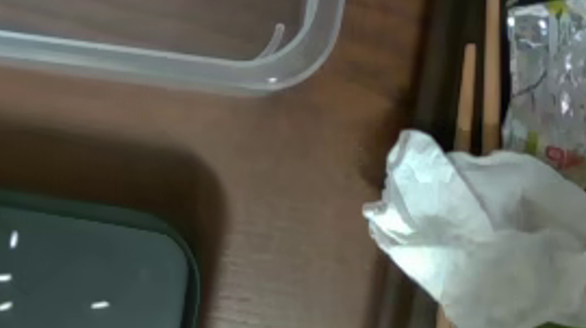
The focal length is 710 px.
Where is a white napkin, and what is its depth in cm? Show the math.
Location: (515, 250)
Opposite edges: (446, 310), (572, 184)
Size in the image = sqrt((572 - 446)**2 + (310 - 184)**2) = 178 px
Real size ~ 6.3 cm
Depth = focal length * real size / size in the image = 710 * 6.3 / 178 = 25.1 cm
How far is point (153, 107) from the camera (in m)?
0.27
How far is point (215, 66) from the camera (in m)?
0.27
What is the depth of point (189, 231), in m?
0.28
